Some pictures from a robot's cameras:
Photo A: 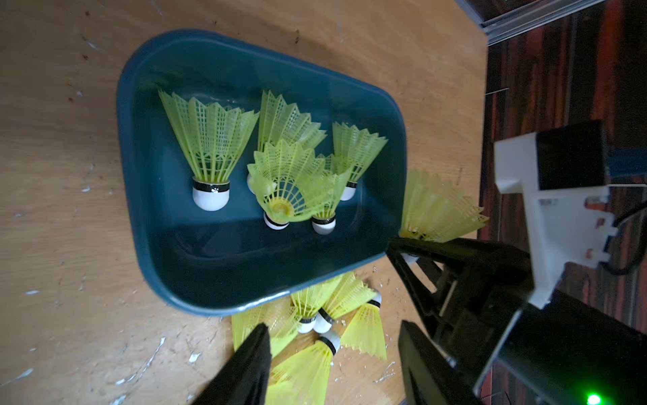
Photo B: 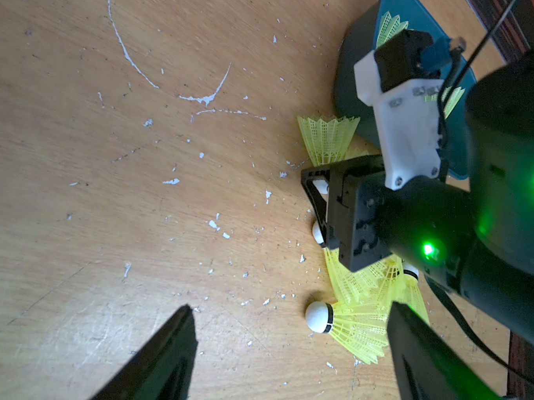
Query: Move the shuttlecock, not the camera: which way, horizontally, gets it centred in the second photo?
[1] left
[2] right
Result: 1
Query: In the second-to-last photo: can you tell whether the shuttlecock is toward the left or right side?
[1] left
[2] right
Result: 1
